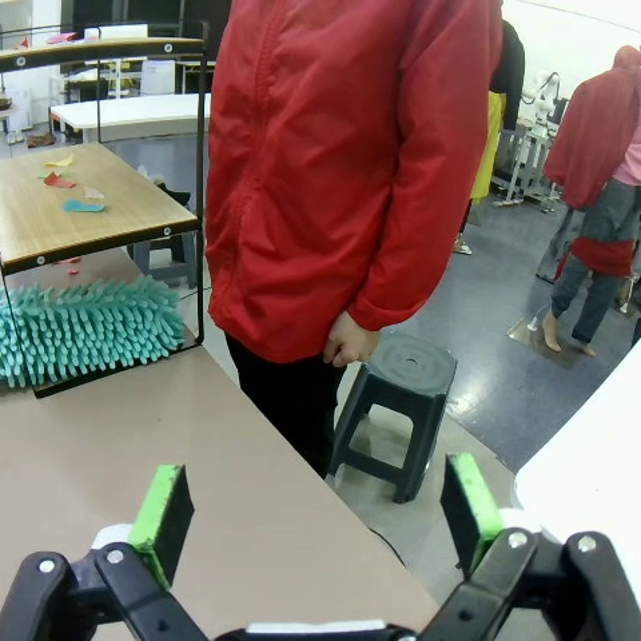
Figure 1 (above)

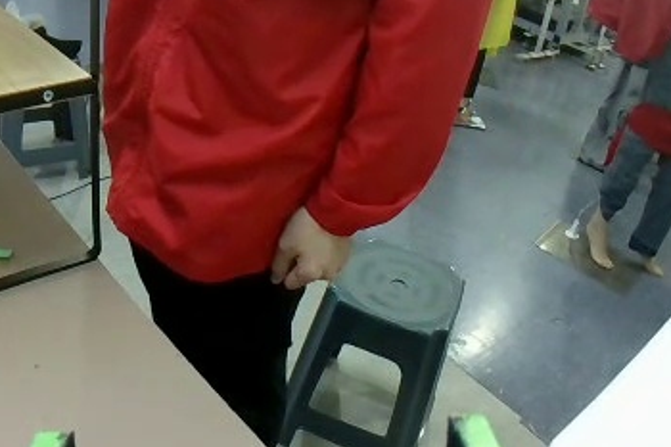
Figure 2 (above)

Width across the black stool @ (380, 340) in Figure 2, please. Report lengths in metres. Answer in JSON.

{"answer_m": 0.276}

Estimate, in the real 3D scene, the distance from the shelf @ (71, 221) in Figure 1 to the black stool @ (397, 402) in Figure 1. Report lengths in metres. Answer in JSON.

{"answer_m": 1.004}

